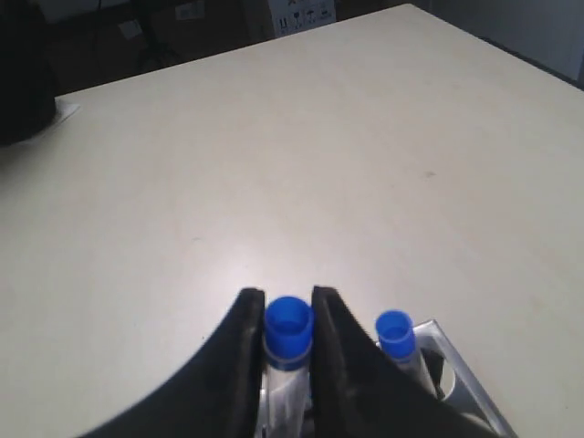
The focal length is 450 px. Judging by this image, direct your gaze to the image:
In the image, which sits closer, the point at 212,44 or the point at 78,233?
the point at 78,233

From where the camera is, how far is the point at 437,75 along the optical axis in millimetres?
520

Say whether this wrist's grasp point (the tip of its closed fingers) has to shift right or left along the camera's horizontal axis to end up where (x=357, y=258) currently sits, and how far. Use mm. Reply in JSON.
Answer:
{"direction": "right", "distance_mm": 49}

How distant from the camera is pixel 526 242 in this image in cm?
31.3

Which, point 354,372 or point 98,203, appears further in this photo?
point 98,203

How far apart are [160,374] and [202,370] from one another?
0.737 ft

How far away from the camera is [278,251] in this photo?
0.34 m

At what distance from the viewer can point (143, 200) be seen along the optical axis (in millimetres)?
422

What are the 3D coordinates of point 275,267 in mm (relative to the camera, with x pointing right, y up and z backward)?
(-12, -50, -331)

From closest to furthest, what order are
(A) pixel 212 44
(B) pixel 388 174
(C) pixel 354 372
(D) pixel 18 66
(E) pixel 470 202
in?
(C) pixel 354 372 → (E) pixel 470 202 → (B) pixel 388 174 → (D) pixel 18 66 → (A) pixel 212 44

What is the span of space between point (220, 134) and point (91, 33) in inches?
48.44

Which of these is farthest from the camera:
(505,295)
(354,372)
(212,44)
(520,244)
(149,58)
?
(212,44)

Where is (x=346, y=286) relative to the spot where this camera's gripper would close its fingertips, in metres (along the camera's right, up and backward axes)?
(0.038, -0.027, -0.187)

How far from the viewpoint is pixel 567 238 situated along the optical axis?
31.1cm

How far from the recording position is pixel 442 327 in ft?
0.90

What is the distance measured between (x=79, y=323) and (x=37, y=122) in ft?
1.11

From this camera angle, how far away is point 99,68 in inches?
60.49

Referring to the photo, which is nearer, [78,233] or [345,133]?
[78,233]

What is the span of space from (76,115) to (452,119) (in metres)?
0.46

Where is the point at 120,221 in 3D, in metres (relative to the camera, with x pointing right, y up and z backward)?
(-0.151, -0.019, -0.402)

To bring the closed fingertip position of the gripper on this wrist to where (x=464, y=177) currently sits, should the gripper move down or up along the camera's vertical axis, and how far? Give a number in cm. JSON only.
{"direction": "up", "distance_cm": 5.1}

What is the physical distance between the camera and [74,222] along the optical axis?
412mm

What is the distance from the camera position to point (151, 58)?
1390mm

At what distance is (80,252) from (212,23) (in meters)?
1.44

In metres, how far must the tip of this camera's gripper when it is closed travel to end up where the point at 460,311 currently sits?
0.20

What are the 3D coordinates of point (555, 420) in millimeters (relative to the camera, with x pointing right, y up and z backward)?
(132, -110, -226)

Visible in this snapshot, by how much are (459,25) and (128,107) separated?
3.347 feet
